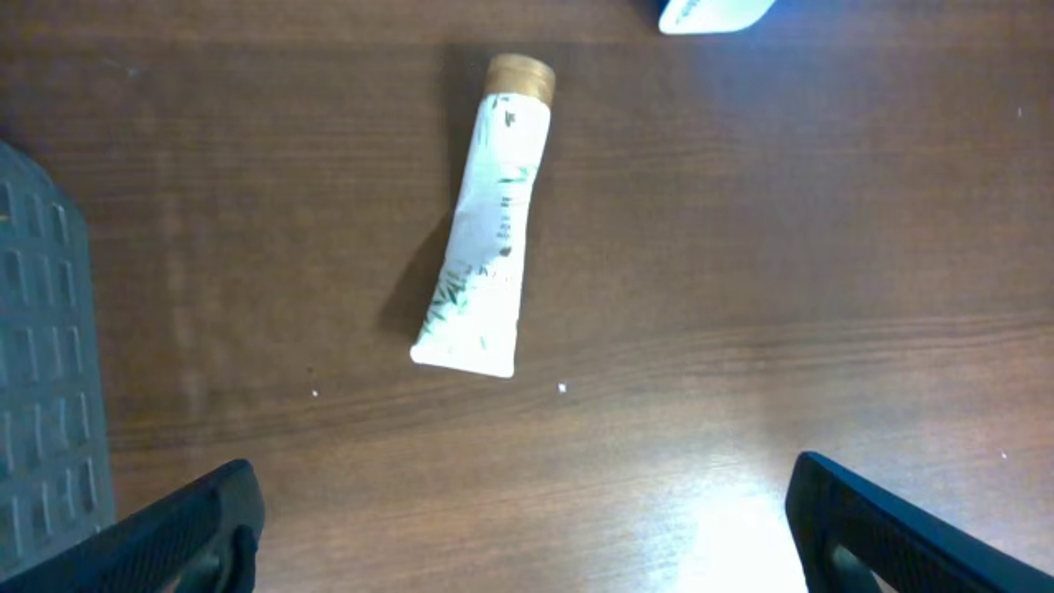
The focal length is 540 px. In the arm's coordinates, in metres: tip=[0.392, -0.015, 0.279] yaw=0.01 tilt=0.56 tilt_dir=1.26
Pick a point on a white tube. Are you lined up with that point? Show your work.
White tube: pixel (486, 231)
Spot straight below the gripper: (446, 374)
Offset right in the image ≈ 0.022 m
Offset up in the image ≈ 0.097 m
Image right, in the arm's axes = (cos(yaw), sin(yaw)) = (cos(0.01), sin(0.01)) = (1.000, 0.010)
Image up, in the arm's axes = (-sin(yaw), cos(yaw)) = (-0.010, 1.000)
Move = offset right × image right + offset up × image up = 0.022 × (1.000, 0.010) + 0.097 × (-0.010, 1.000) = (0.021, 0.097) m
Goal = tip + move = (0.392, -0.015) + (0.021, 0.097) = (0.413, 0.082) m
Length of the move = √(0.021² + 0.097²) = 0.099 m
Lined up (within 0.02 m)? 0.099 ≥ 0.02, so no
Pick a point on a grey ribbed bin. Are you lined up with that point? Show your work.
Grey ribbed bin: pixel (40, 363)
Spot straight below the gripper: (446, 374)
Offset right in the image ≈ -0.198 m
Offset up in the image ≈ 0.011 m
Image right, in the arm's axes = (cos(yaw), sin(yaw)) = (cos(0.01), sin(0.01)) = (1.000, 0.010)
Image up, in the arm's axes = (-sin(yaw), cos(yaw)) = (-0.010, 1.000)
Move = offset right × image right + offset up × image up = -0.198 × (1.000, 0.010) + 0.011 × (-0.010, 1.000) = (-0.198, 0.009) m
Goal = tip + move = (0.392, -0.015) + (-0.198, 0.009) = (0.194, -0.006) m
Length of the move = √((-0.198)² + 0.009²) = 0.198 m
Lined up (within 0.02 m)? 0.198 ≥ 0.02, so no
